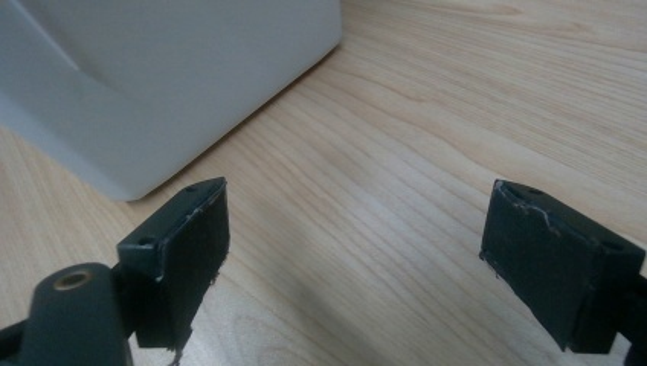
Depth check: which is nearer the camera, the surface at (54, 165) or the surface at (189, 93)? The surface at (189, 93), it seems.
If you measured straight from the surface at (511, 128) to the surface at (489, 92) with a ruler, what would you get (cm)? It comes to 2.6 cm.
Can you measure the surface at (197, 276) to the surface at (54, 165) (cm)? ~16.5 cm
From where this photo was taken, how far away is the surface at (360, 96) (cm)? About 17.6 cm from the camera.
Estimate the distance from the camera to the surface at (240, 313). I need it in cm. It's 12.2 cm away.
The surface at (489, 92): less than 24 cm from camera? yes
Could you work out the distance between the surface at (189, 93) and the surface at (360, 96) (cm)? 8.5 cm
